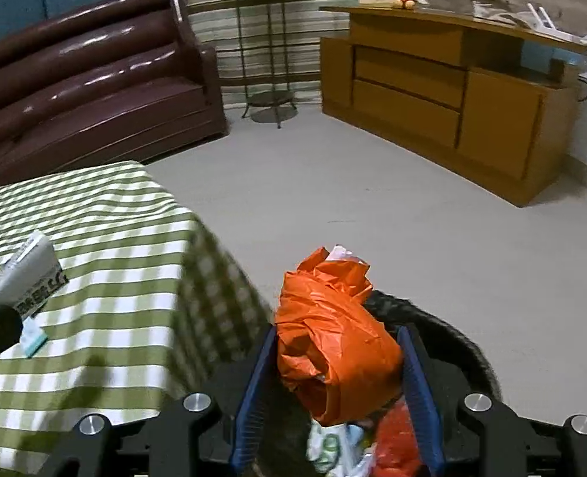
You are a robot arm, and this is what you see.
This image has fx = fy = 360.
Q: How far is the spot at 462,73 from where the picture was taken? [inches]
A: Depth: 42.9 inches.
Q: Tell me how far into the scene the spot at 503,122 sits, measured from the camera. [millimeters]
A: Depth: 1029 millimeters.
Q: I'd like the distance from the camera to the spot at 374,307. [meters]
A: Maybe 0.313 meters.
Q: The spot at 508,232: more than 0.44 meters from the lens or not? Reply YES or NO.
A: YES
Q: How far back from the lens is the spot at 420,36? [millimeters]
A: The camera is 1142 millimeters from the spot at 420,36.
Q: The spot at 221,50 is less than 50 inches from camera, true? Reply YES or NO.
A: NO
